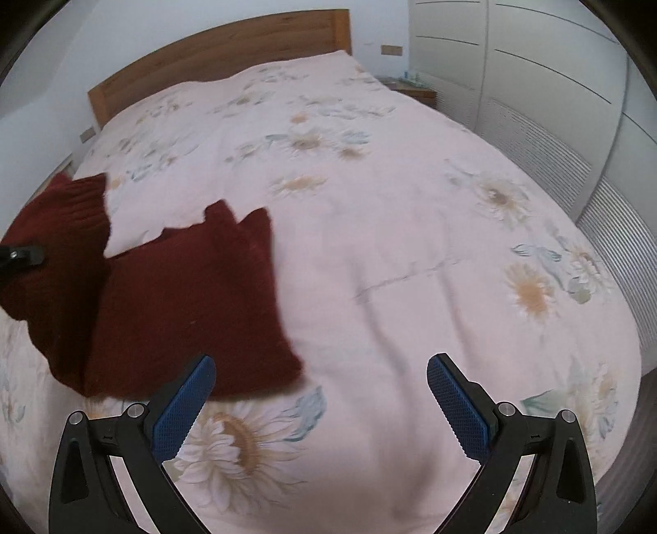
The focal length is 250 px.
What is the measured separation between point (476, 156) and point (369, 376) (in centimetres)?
50.9

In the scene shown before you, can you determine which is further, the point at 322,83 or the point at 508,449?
the point at 322,83

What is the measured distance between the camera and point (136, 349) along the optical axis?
0.215m

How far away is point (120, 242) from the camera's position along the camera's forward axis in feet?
1.114

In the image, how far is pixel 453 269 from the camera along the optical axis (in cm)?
26.0

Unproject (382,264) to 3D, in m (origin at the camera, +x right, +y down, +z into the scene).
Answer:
(0.063, -0.018, 0.270)

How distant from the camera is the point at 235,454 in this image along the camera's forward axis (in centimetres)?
17.0

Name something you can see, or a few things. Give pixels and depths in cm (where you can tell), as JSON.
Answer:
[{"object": "garment", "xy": [184, 304], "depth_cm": 24.4}, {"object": "bedspread", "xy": [410, 246], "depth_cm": 28.3}, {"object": "wooden headboard", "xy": [214, 54]}]

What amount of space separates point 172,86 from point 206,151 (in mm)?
1138

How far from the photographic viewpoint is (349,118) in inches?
22.12

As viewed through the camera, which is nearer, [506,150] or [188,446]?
[188,446]

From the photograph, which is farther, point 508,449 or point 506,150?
point 506,150

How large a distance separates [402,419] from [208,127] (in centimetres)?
89.1

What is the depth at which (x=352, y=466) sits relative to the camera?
0.527 ft

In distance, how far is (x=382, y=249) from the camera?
0.282 meters

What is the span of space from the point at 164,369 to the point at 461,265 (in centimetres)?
33.8

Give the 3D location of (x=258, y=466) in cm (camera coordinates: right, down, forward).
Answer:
(-5.4, 15.3, 16.3)

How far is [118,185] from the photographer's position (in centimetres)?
50.6
